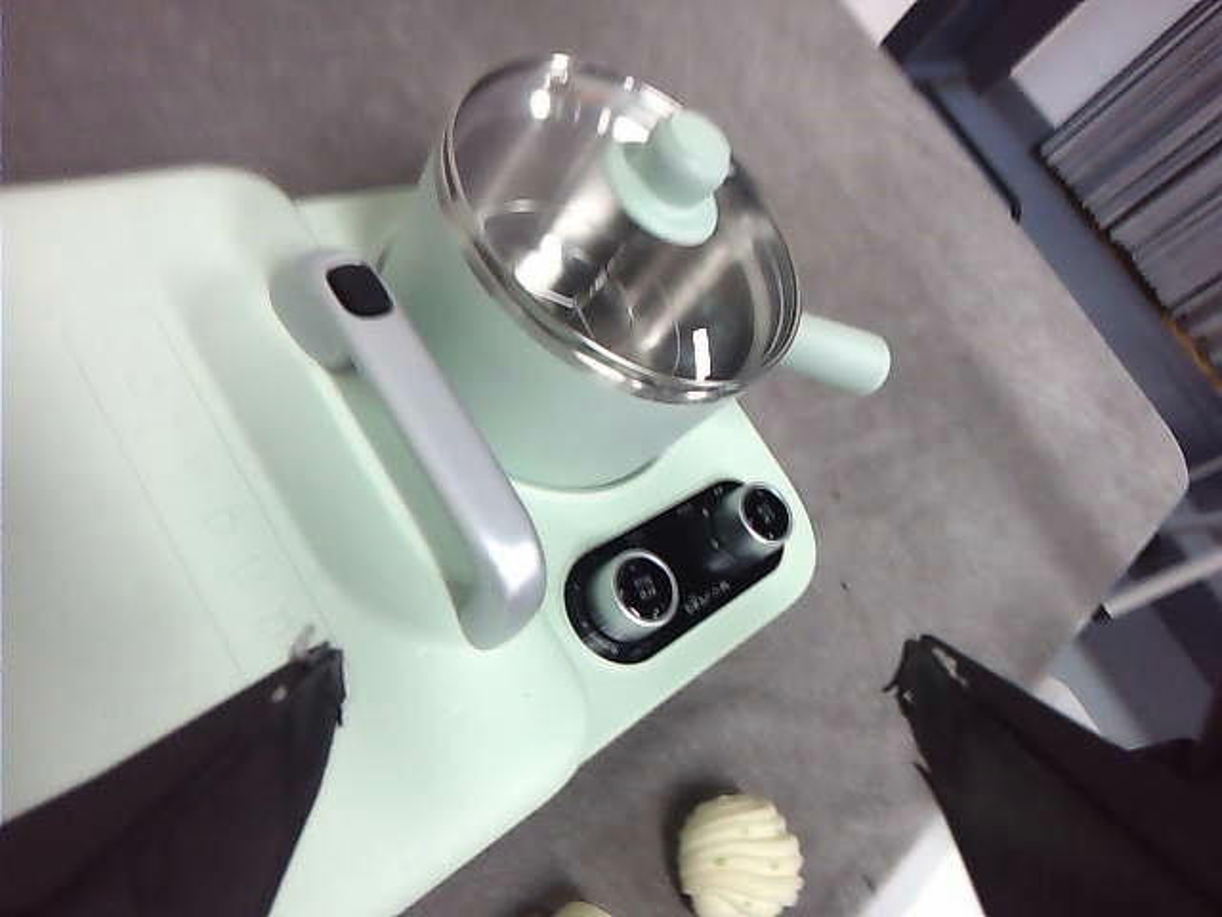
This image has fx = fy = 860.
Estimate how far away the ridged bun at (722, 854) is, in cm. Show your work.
Actual span ≈ 5.3 cm
Edge pixels: (676, 854), (800, 854)
Apparent span = 800 - 676 = 124 px
Depth = focal length * actual span / apparent span = 860 * 5.3 / 124 = 36.8 cm
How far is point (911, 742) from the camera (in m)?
0.48
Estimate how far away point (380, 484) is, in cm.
28.9
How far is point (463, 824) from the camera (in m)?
0.26
